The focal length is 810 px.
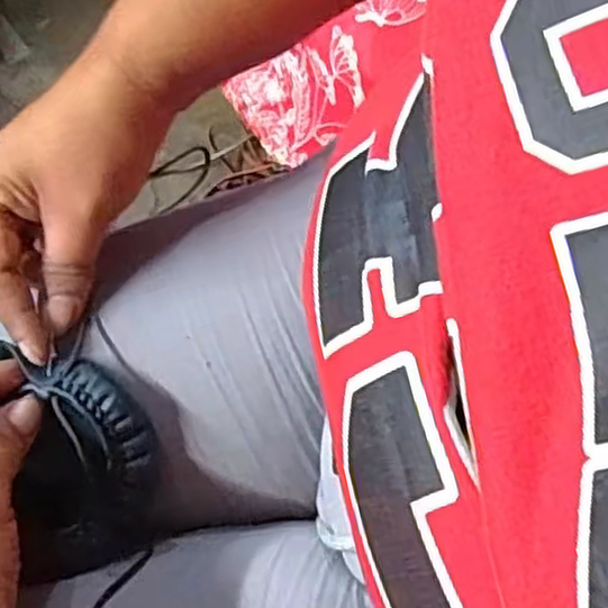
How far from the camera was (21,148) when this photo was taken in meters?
0.315

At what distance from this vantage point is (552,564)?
16.3 cm

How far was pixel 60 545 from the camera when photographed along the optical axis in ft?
1.111

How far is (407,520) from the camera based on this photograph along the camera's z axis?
22.7 centimetres

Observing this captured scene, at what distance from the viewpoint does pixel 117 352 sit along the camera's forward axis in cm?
34.1

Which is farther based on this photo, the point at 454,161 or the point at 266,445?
the point at 266,445

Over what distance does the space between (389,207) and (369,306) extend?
0.101 feet

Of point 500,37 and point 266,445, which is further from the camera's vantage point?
point 266,445

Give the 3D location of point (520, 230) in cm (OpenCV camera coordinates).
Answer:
(4.5, -1.5, 17.7)

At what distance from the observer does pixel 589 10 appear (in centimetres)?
16.5

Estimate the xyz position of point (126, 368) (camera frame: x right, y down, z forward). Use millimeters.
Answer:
(-76, 27, 340)

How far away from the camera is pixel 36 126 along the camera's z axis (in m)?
0.316

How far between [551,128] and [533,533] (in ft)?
0.267

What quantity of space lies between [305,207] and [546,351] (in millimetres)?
203

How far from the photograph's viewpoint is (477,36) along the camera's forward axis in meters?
0.186

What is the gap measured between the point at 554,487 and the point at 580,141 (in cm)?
6.9

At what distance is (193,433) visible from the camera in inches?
13.50

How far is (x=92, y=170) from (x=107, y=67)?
42 millimetres

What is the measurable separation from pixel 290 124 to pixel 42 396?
1.187 ft

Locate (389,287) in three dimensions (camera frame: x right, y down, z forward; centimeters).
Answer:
(2.4, -0.5, 23.8)
